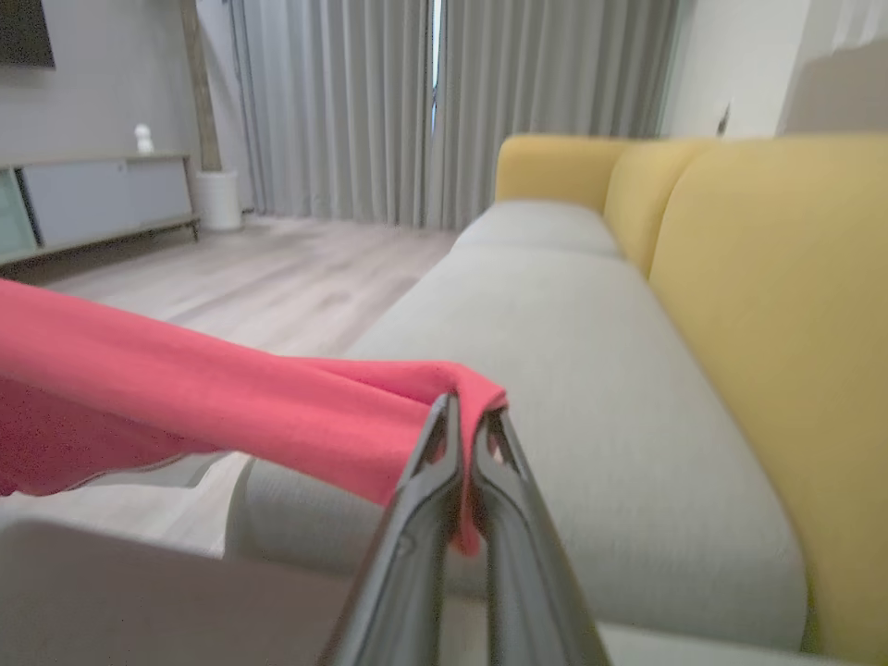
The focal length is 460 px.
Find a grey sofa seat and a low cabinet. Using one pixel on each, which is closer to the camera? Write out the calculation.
Grey sofa seat: pixel (572, 371), depth ≈ 60.1 cm
Low cabinet: pixel (37, 204), depth ≈ 176.5 cm
Comparison: 60.1 < 176.5
Closer to the camera: grey sofa seat
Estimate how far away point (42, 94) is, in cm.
201.9
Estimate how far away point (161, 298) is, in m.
1.821
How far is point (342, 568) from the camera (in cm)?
41.5
